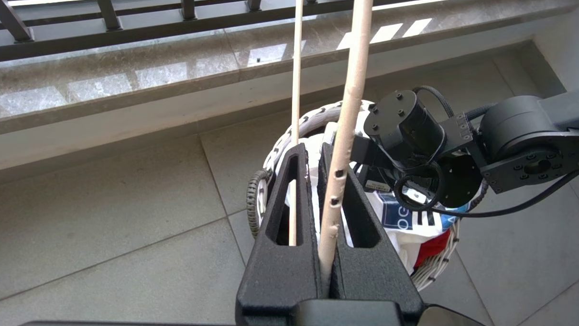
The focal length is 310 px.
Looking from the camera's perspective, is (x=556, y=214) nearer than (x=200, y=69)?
No

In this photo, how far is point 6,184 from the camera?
2.290 ft

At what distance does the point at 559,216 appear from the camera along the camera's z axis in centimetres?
110.6

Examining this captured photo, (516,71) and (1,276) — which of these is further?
(516,71)

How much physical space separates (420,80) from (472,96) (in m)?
0.227

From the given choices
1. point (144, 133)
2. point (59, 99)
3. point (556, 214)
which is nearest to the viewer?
point (59, 99)

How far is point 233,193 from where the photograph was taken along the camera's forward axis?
0.838 m

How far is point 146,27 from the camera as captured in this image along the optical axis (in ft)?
1.771

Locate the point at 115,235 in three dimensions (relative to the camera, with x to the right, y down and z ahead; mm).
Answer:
(-413, 172, 727)

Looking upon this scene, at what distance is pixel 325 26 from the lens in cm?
74.0

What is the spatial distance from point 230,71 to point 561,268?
122.5cm

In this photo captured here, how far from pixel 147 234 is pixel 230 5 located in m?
0.551

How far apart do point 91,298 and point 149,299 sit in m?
0.122

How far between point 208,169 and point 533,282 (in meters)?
1.074

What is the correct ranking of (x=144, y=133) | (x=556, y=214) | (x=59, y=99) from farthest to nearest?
(x=556, y=214)
(x=144, y=133)
(x=59, y=99)

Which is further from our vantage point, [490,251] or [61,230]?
[490,251]

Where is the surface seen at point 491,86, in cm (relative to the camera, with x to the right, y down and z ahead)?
(80.2, -30.1, 123.6)

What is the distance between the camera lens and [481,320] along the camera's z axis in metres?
0.899

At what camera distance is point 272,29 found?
686 mm

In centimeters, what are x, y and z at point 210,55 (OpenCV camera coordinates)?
(-15.9, -21.4, 62.3)

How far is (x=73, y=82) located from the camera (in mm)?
534

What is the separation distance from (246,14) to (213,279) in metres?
0.601

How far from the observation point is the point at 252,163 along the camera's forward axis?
88.2 cm
